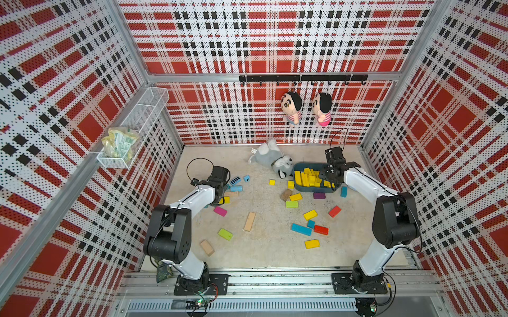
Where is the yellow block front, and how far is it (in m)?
(313, 243), 0.846 m
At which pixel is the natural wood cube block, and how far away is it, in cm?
(207, 246), 82.5 cm
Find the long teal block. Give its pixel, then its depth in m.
(298, 228), 0.892 m
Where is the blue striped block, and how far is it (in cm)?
(236, 179), 105.4 cm
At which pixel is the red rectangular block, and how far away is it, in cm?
(323, 231), 88.6 cm
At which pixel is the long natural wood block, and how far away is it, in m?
(248, 227), 0.892 m
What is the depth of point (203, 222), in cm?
91.4
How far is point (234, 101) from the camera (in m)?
1.042
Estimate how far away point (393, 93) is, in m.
0.961
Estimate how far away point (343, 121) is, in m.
1.155
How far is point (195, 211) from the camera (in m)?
0.556
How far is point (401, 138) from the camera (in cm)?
94.6
